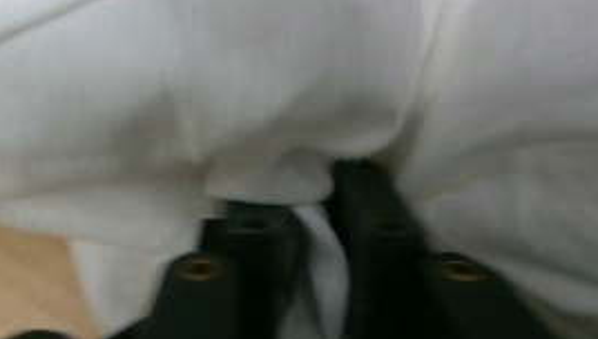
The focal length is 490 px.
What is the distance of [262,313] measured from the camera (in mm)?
82

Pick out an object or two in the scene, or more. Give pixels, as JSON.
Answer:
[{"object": "white cloth", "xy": [306, 199]}]

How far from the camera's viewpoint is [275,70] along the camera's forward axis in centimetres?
9.3

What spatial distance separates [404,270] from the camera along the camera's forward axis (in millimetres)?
82

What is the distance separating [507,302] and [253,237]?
3.9cm

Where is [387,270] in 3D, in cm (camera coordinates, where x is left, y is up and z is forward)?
(-1.4, -1.7, 8.2)

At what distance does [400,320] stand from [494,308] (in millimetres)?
19

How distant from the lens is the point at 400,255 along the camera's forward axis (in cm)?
8.2

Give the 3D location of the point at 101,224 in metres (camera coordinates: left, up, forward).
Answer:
(0.044, -0.012, 0.104)

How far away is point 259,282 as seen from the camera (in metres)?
0.082

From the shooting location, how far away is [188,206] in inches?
4.18

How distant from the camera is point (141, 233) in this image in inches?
4.14

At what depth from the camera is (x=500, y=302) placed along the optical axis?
0.070m
